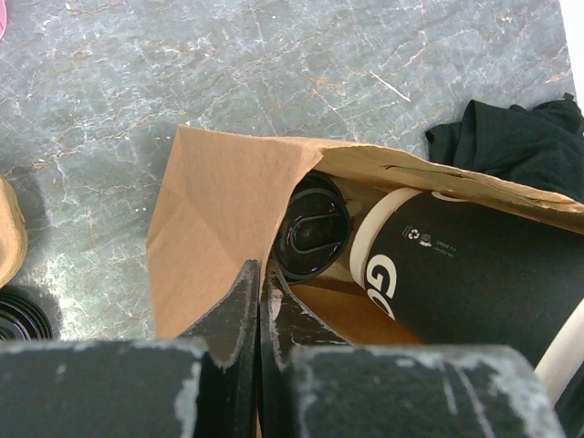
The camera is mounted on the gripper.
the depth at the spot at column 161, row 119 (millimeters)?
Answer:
397 mm
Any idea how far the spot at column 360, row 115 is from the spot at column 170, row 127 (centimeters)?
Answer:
23.5 cm
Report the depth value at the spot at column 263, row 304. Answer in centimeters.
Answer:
10.1 cm
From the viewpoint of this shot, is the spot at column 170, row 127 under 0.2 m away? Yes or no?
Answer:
no
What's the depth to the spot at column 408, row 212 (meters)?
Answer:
0.189 m
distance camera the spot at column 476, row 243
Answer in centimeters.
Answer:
16.1 cm
